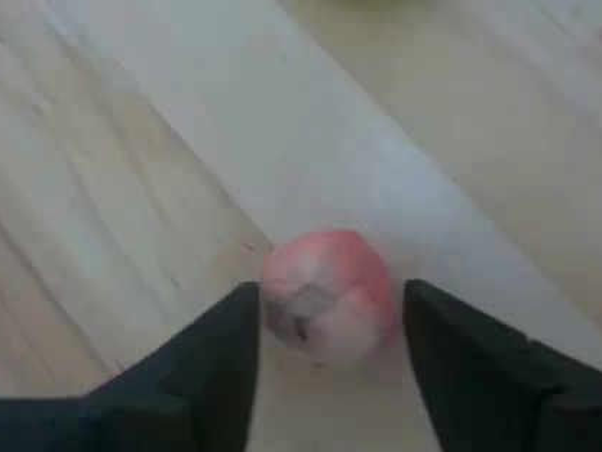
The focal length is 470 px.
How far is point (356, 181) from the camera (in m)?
0.120
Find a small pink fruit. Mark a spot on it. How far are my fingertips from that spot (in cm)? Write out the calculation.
Where the fingertips would meet: pixel (334, 298), depth ≈ 10.9 cm
Small pink fruit: pixel (330, 307), depth ≈ 9.2 cm
Ahead = object depth - fingertip depth = 9.2 - 10.9 = -1.7 cm
Right of the fingertips ≈ -0.2 cm
Down from the fingertips ≈ -0.1 cm
Distance = √(ahead² + right² + down²) = √((-1.7)² + (-0.2)² + (-0.1)²) = 1.7 cm
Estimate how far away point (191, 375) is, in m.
0.064
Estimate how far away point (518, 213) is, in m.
0.114
